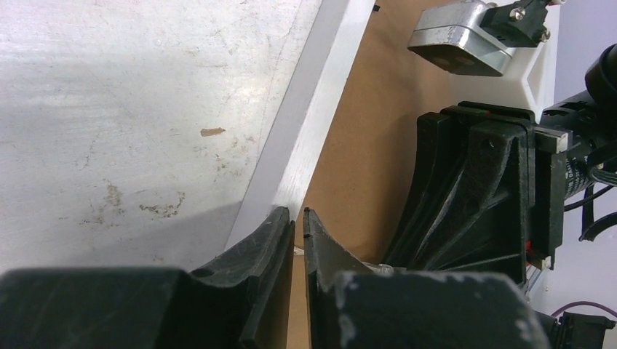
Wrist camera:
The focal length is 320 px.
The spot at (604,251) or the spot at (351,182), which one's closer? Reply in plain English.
Checking the spot at (351,182) against the spot at (604,251), the one with less depth is the spot at (351,182).
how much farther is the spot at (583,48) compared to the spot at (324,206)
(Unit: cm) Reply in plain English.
From the viewpoint, the spot at (583,48) is farther than the spot at (324,206) by approximately 39.9 cm.
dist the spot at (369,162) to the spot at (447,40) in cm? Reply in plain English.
Measured in 3D, the distance from the spot at (369,162) to the spot at (447,40) is 9.2 cm.
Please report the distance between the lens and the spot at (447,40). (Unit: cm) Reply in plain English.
The spot at (447,40) appears at a camera distance of 15.2 cm.
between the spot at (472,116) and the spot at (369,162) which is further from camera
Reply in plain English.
Out of the spot at (472,116) and the spot at (369,162), the one further from the camera is the spot at (369,162).
